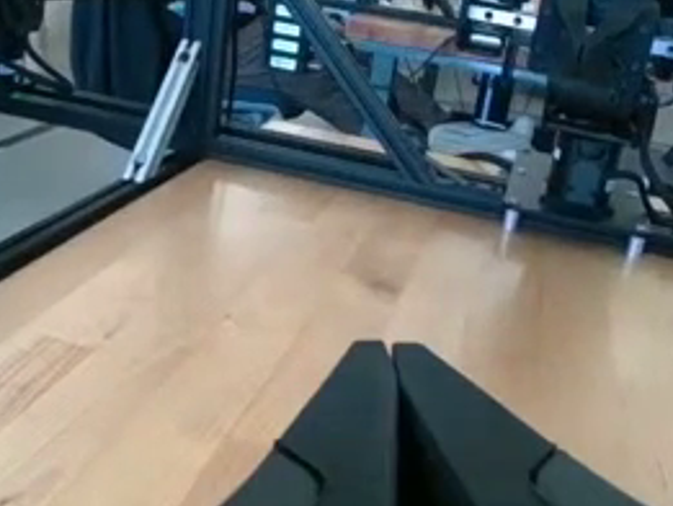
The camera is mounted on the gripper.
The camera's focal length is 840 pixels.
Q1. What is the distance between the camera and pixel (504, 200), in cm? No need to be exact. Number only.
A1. 75

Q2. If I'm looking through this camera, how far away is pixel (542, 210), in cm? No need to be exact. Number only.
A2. 74

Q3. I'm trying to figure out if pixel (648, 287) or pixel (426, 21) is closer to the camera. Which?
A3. pixel (648, 287)

